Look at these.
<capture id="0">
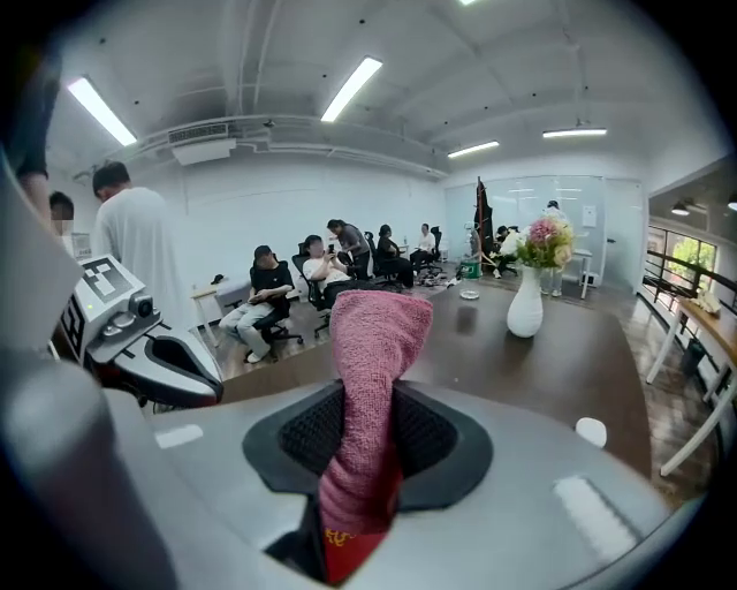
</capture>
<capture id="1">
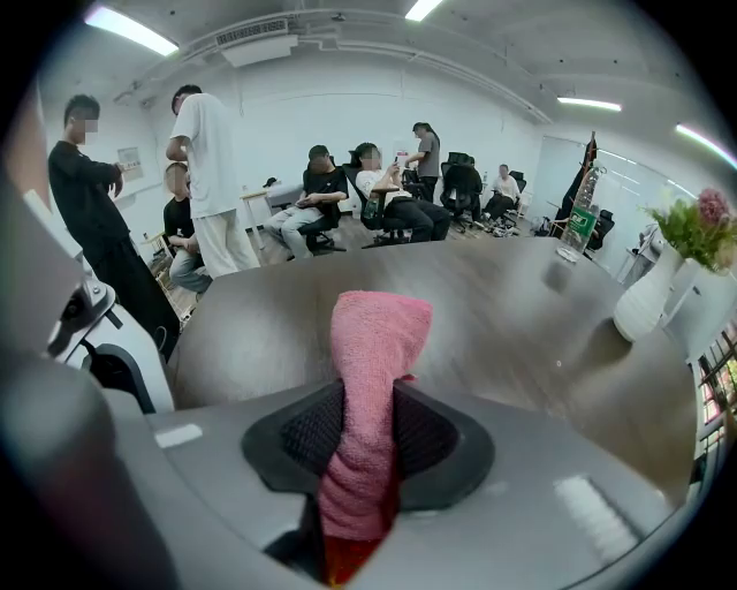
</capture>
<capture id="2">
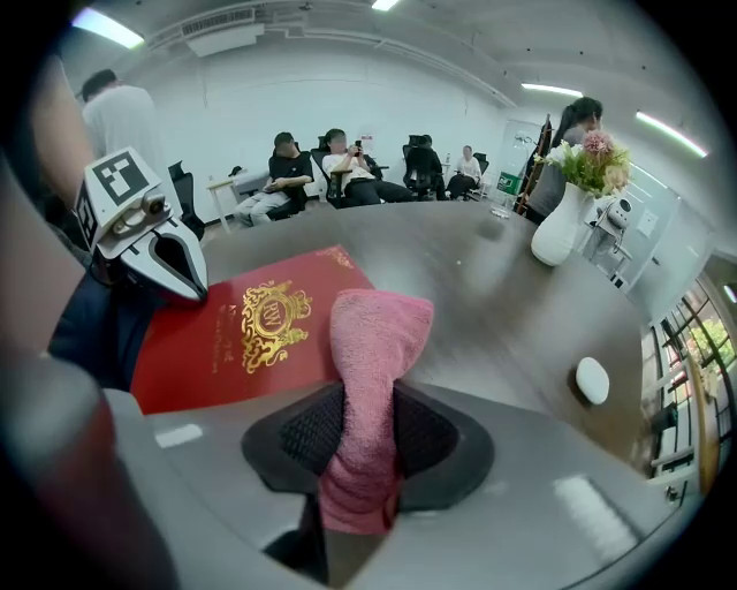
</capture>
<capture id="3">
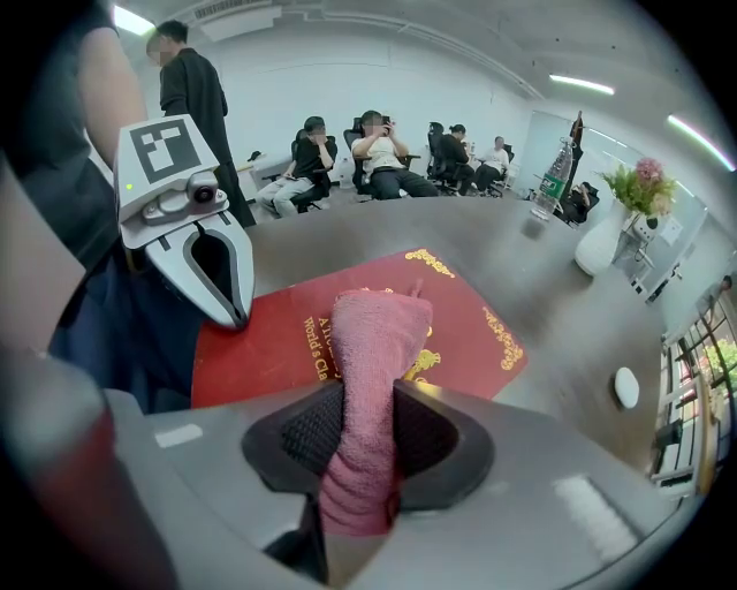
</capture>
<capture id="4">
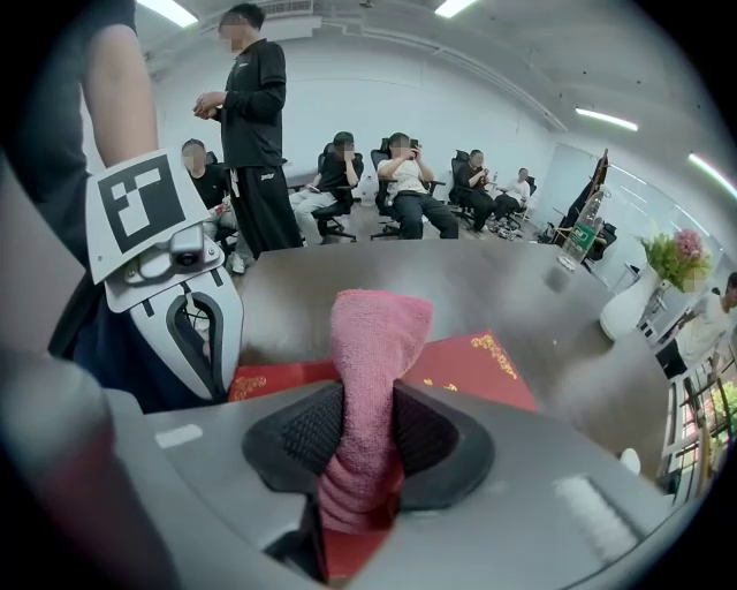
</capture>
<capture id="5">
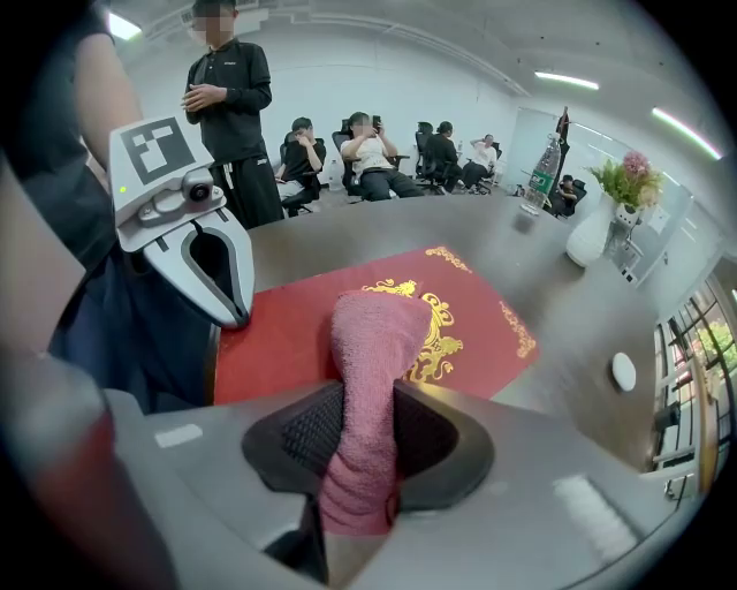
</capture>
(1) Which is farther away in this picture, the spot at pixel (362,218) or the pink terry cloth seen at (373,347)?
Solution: spot at pixel (362,218)
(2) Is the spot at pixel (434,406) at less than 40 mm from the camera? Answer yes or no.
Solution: No
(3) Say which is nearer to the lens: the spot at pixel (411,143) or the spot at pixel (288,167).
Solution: spot at pixel (288,167)
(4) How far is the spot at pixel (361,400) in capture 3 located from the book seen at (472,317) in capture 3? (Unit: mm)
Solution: 119
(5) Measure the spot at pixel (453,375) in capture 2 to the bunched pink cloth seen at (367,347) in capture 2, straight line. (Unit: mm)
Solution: 110
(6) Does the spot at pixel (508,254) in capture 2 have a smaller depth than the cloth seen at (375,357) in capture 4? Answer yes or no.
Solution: No
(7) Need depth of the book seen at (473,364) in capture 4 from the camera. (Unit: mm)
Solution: 148
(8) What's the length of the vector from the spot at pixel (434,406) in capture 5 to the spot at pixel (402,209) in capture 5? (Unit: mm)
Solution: 435
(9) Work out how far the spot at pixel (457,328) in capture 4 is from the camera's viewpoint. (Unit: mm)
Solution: 231
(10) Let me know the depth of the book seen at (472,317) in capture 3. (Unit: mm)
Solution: 143
